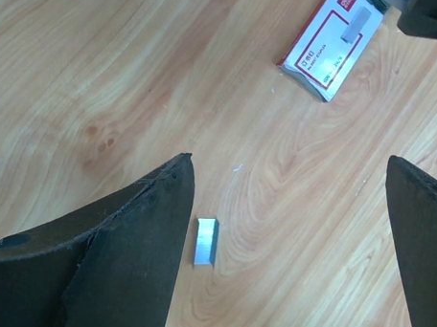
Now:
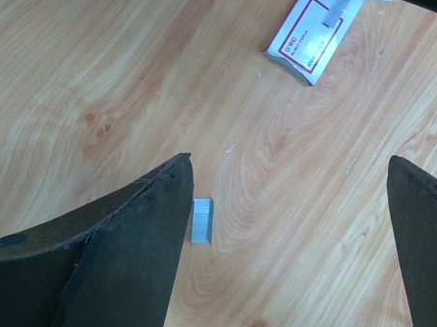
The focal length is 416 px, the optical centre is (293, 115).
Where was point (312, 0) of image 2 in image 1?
[332, 13]
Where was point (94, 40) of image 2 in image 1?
[100, 48]
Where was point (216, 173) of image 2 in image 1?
[222, 192]
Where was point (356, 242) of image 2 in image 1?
[360, 265]
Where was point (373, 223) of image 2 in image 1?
[378, 246]
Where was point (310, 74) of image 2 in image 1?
[325, 90]
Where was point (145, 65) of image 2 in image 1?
[153, 76]
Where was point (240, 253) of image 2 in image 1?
[243, 276]
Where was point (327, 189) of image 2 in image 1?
[335, 211]
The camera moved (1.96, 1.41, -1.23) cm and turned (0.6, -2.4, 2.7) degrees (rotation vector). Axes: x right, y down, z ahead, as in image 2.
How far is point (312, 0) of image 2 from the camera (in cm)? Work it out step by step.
Match in image 1: (332, 13)
Lens distortion: small
Corrected for the turn = (332, 13) rotated by (-0.6, 2.4, -2.7) degrees = (345, 15)
Shift in x = 345 - 312 = 33 px
Pixels from centre = 345 - 293 = 52 px
Depth = (focal length * move right - pixels from centre * move ahead) / shift = (416 * 1.96 - 52 * (-1.23)) / 33 = (815.36 - (-63.96)) / 33 = 879.32 / 33 = 26.6 cm
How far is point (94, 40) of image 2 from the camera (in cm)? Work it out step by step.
Match in image 1: (100, 48)
Lens distortion: small
Corrected for the turn = (100, 48) rotated by (-0.6, 2.4, -2.7) degrees = (118, 62)
Shift in x = 118 - 94 = 24 px
Pixels from centre = 118 - 293 = -175 px
Depth = (focal length * move right - pixels from centre * move ahead) / shift = (416 * 1.96 - (-175) * (-1.23)) / 24 = (815.36 - 215.25) / 24 = 600.11 / 24 = 25.0 cm
